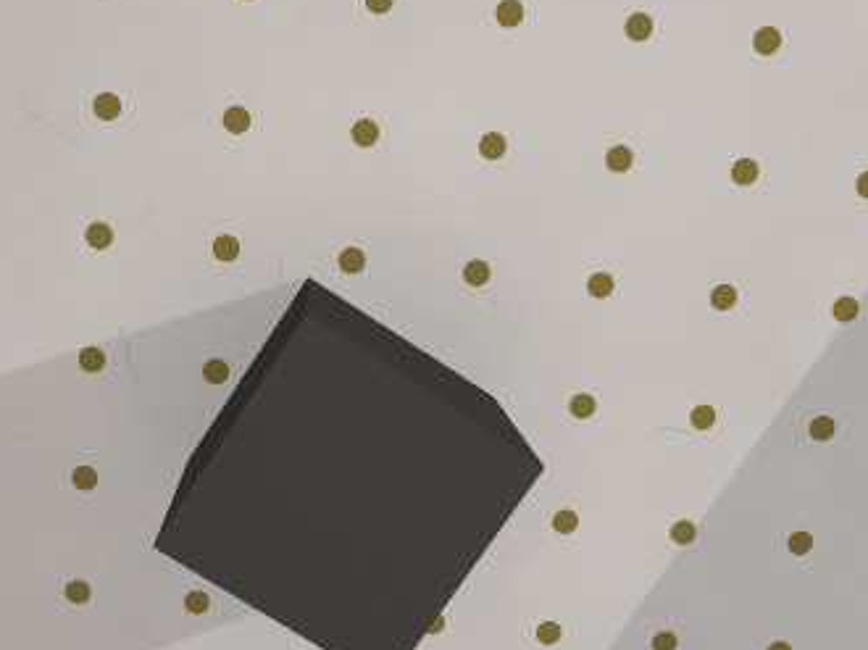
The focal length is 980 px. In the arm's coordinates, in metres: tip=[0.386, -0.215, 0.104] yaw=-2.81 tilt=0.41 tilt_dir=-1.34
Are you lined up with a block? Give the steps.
Block: pixel (348, 485)
Where the gripper would land: (401, 438)
Error right in the picture: about -0.009 m
Error up in the picture: about -0.008 m
Picture right, in the arm's axes = (cos(yaw), sin(yaw)) = (cos(-2.81), sin(-2.81)) = (-0.946, -0.326)
Picture up, in the arm's axes = (-sin(yaw), cos(yaw)) = (0.326, -0.946)
Move = error right * picture right + error up * picture up = -0.009 * (-0.946, -0.326) + (-0.008) * (0.326, -0.946) = (0.006, 0.011) m
Target = tip + move = (0.386, -0.215) + (0.006, 0.011) = (0.392, -0.204) m
Length of the move = sqrt(0.006^2 + 0.011^2) = 0.013 m
Lined up (within 0.02 m)? 0.013 < 0.02, so yes
